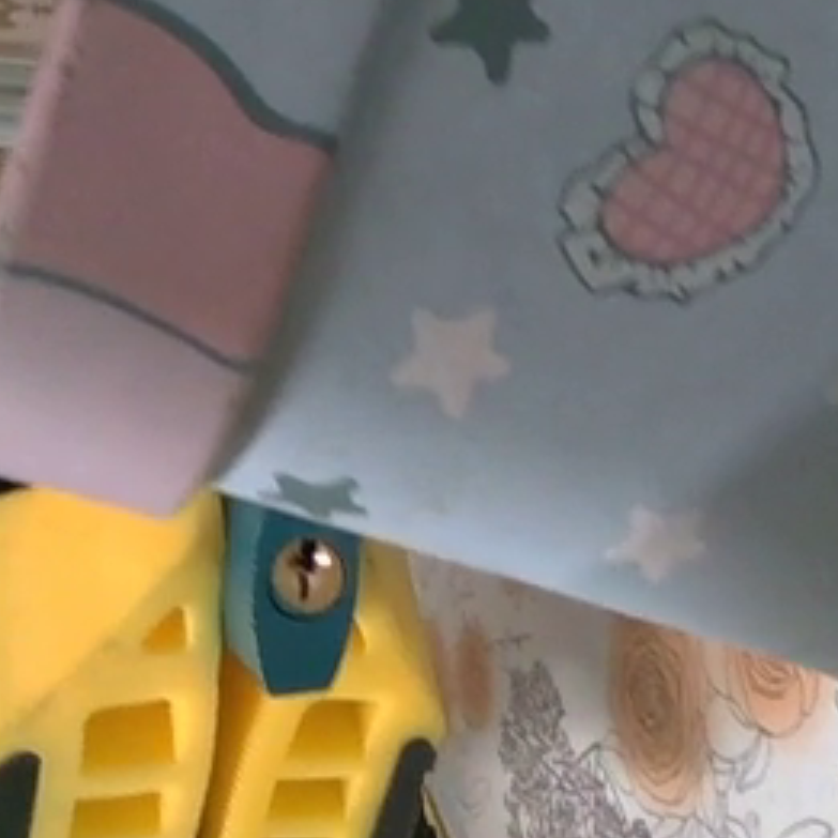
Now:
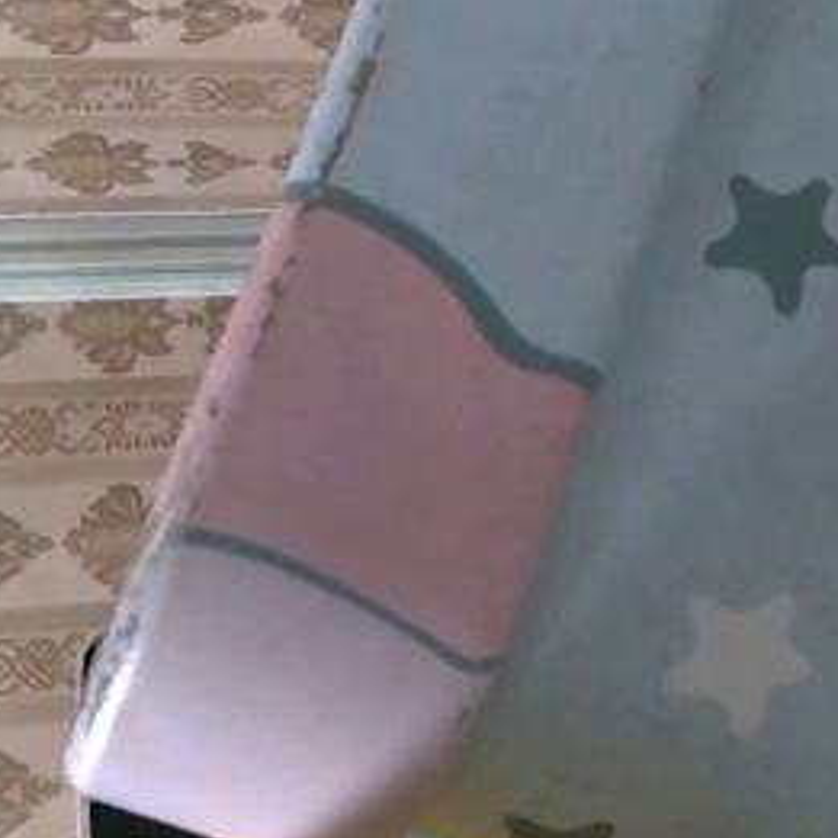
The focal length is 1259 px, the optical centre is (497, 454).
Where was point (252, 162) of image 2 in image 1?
hidden
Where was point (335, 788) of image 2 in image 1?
moved
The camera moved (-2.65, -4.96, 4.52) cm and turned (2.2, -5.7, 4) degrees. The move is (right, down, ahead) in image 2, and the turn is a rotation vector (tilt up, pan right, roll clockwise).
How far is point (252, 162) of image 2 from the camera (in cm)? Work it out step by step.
In image 1: hidden, so can't triangulate
Depth: about 74.1 cm
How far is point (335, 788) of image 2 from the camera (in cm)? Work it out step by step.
In image 1: it moved, so can't triangulate
Depth: about 6.4 cm
